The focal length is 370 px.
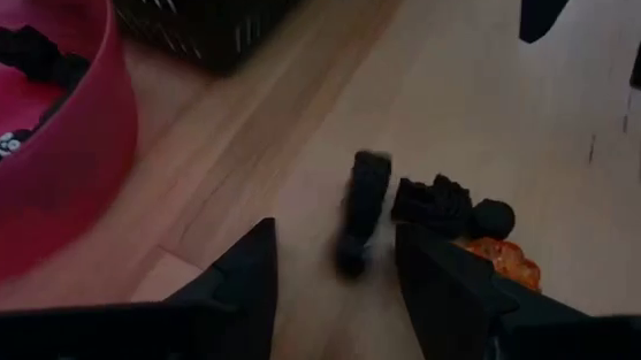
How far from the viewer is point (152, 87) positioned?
0.143 meters

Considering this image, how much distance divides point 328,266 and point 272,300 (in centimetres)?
2.3

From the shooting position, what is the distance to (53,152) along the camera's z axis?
9.0cm

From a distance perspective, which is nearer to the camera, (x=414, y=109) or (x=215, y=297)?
(x=215, y=297)

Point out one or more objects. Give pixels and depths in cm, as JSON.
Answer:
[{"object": "table", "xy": [548, 150], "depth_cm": 13.1}, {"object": "pink bowl", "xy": [53, 139], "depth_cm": 8.8}, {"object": "dark trinket", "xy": [359, 207], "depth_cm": 10.7}]

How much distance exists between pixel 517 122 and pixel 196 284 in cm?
12.5

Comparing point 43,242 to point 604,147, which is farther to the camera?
point 604,147

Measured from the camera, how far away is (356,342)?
3.83 inches

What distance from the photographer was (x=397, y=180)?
0.123 metres

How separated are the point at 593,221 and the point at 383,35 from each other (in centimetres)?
10.7

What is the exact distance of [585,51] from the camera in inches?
6.25

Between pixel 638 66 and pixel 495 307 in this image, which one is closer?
pixel 495 307

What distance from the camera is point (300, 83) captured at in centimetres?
14.6

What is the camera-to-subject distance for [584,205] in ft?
0.391

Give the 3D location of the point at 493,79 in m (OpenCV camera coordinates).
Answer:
(0.069, -0.040, 0.149)

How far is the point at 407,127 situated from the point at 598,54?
0.097m

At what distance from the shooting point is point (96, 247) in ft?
0.359

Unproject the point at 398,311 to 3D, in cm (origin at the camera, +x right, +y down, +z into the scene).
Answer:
(2.1, 3.6, 10.1)
